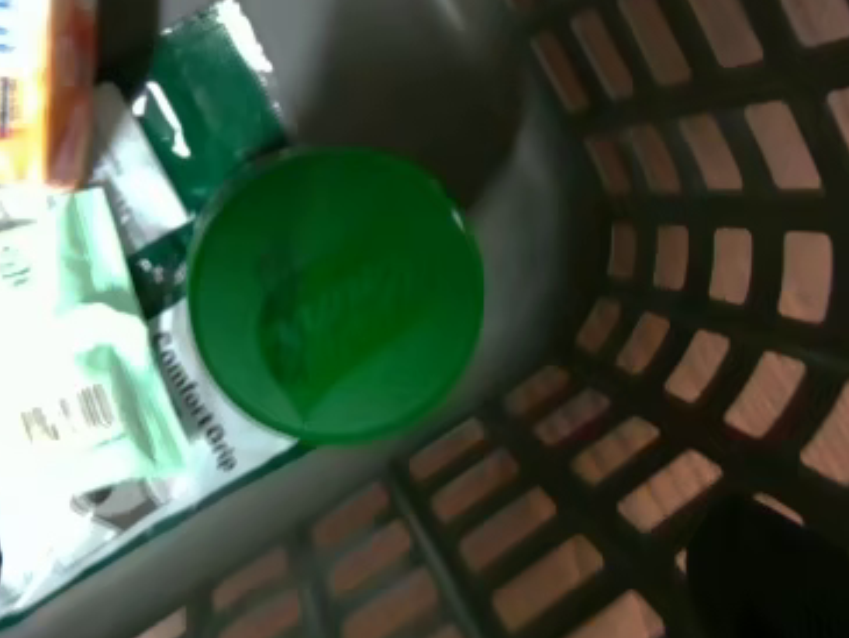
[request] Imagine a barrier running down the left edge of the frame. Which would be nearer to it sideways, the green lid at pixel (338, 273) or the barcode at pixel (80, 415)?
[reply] the barcode
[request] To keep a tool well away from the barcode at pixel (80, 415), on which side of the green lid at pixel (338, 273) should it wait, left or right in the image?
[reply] right
